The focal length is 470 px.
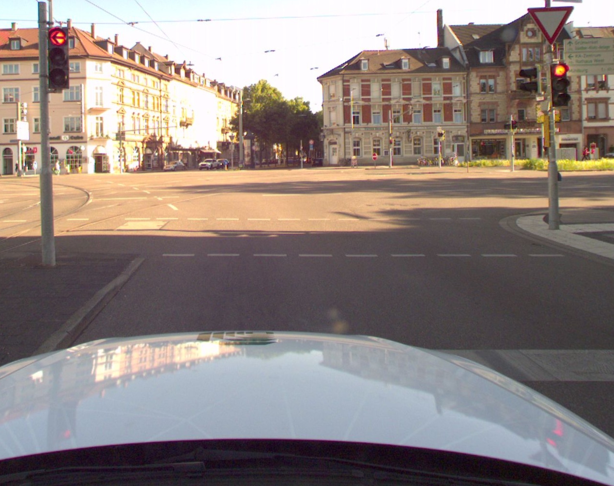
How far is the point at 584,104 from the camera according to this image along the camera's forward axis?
6132cm

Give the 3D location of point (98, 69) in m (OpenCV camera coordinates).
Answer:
(-25.86, -20.76, 52.26)

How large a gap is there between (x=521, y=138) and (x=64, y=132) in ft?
197

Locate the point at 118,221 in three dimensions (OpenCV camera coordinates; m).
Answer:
(-4.13, -0.40, 9.85)

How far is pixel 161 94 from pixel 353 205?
2500 inches

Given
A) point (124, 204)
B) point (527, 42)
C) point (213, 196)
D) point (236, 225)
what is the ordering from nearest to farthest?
point (236, 225), point (124, 204), point (213, 196), point (527, 42)

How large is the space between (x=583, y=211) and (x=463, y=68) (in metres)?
51.7

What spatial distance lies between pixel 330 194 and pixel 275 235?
27.8ft

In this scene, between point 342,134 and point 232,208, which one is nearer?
point 232,208

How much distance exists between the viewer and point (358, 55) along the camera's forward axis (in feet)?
198

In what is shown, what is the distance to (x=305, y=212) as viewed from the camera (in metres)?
12.1

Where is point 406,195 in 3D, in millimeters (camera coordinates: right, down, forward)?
(3194, -1628, 16559)

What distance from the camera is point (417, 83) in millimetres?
58046

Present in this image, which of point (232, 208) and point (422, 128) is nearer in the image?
point (232, 208)

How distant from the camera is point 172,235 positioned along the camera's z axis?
8395 mm

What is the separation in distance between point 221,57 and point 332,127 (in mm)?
40862

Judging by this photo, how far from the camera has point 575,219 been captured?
1101cm

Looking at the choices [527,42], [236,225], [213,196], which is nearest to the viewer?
[236,225]

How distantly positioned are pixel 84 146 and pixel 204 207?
48.1 metres

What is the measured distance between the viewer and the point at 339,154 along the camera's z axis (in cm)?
5830

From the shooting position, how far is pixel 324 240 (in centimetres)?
843

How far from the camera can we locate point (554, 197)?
16.3 metres

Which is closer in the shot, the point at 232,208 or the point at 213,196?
the point at 232,208
